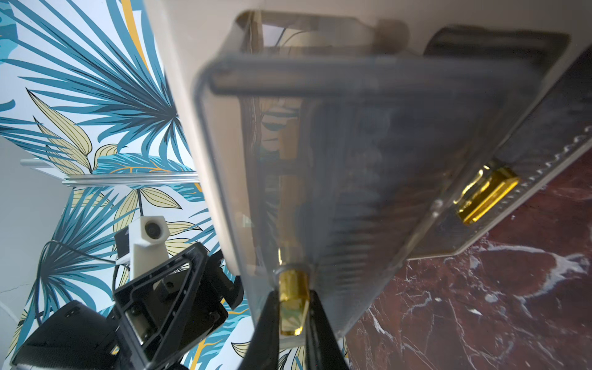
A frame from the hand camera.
In terms of distance to the camera, which is greater: point (125, 34) or point (47, 100)?
Answer: Point (47, 100).
Which of these is closer to the viewer: point (96, 40) or point (108, 119)?
Answer: Point (96, 40).
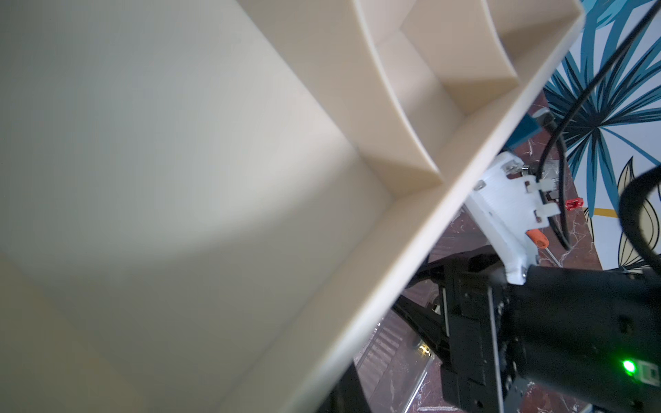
In terms of distance to the camera, which is greater: point (571, 221) or point (436, 334)?
Answer: Point (571, 221).
Which of these is closer to the viewer: point (545, 386) or point (343, 86)?
Answer: Point (343, 86).
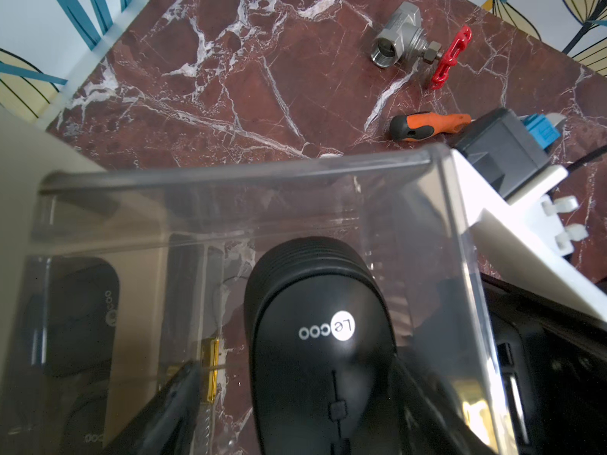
In terms of distance to the camera, which is greater: point (568, 52) or point (421, 388)?
Answer: Point (568, 52).
Which of these is closer to the viewer: point (571, 307) or point (28, 32)?
Answer: Point (571, 307).
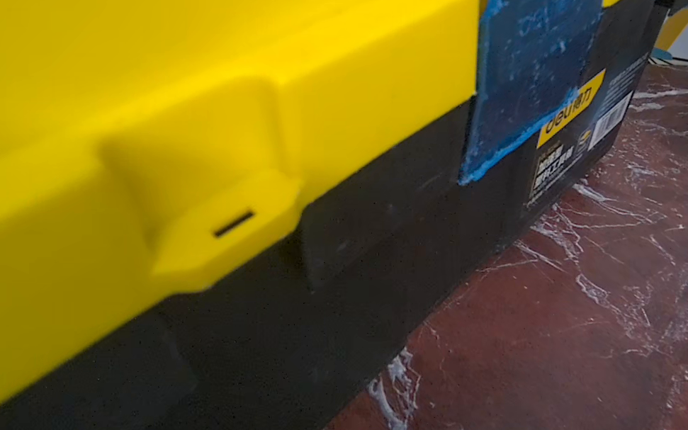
In terms of distance to the camera, which is greater: point (557, 222) or point (241, 86)?
Answer: Point (557, 222).
Which of these is closer to the viewer: point (285, 180) or point (339, 408)?
Answer: Point (285, 180).
